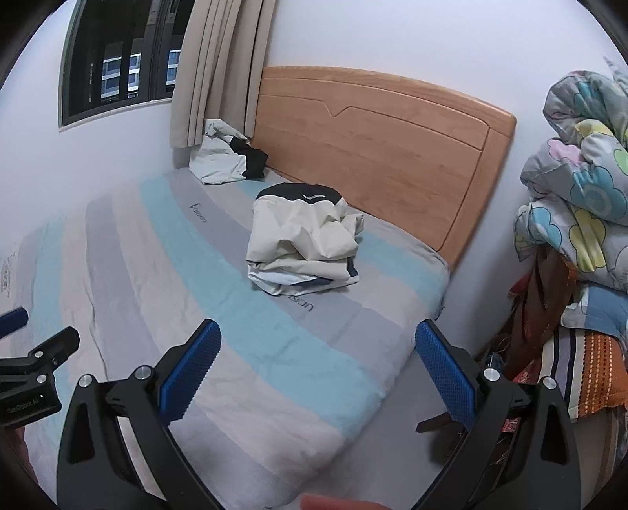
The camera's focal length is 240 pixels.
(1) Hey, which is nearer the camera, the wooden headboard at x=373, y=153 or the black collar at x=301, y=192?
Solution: the black collar
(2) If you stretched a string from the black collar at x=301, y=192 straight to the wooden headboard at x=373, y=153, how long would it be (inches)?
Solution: 14.6in
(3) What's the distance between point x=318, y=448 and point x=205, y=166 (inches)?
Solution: 49.2in
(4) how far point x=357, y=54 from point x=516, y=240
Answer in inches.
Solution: 36.6in
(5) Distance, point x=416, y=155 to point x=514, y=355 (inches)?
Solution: 28.2in
